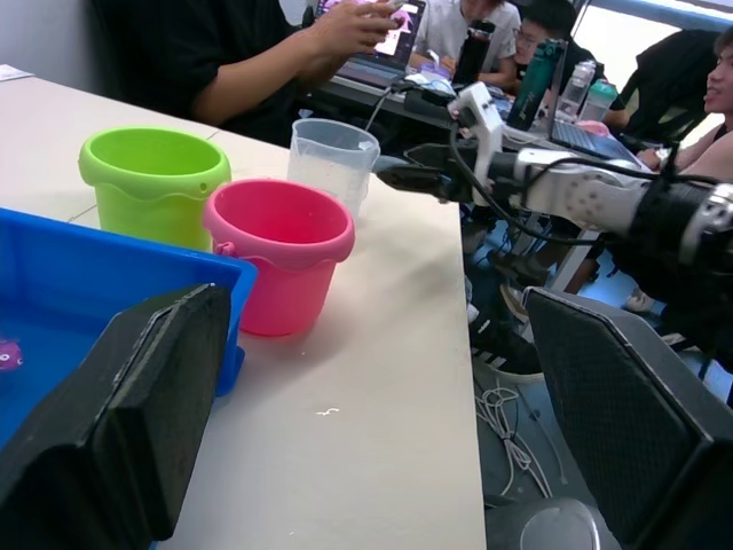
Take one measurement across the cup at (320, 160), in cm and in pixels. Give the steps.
Actual size ≈ 8.4 cm
Edge pixels: (289, 151), (368, 176)
Size in the image = √((368 - 289)² + (176 - 151)²) = 83 px
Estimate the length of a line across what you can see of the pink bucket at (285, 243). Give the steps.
Actual size ≈ 12.2 cm
Edge pixels: (263, 180), (314, 322)
Size in the image = √((314 - 263)² + (322 - 180)²) = 151 px
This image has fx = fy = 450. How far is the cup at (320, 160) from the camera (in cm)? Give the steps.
Distance = focal length × actual size / size in the image = 450 × 8.4 / 83 = 45.5 cm
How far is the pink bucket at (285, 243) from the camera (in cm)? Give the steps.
Distance = focal length × actual size / size in the image = 450 × 12.2 / 151 = 36.4 cm
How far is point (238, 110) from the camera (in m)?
0.924
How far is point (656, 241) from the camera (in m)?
0.367
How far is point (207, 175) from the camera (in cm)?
34.3
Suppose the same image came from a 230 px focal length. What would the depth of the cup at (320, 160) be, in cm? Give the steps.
Distance = focal length × actual size / size in the image = 230 × 8.4 / 83 = 23.3 cm
